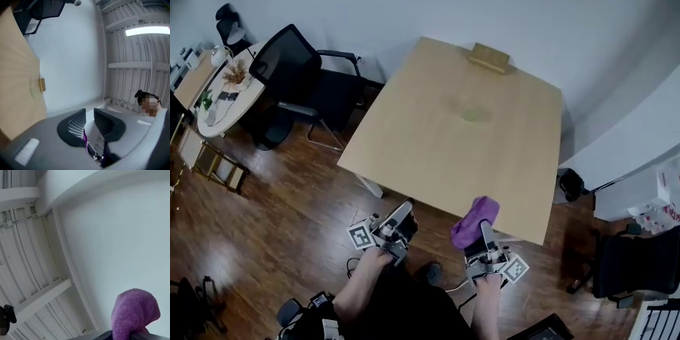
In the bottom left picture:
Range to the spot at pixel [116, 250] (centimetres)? approx. 117.4 centimetres
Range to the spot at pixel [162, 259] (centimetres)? approx. 79.6 centimetres
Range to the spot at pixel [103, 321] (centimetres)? approx. 189.2 centimetres
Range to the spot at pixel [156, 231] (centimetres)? approx. 79.6 centimetres
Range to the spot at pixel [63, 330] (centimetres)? approx. 184.7 centimetres
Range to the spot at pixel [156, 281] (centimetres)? approx. 88.7 centimetres
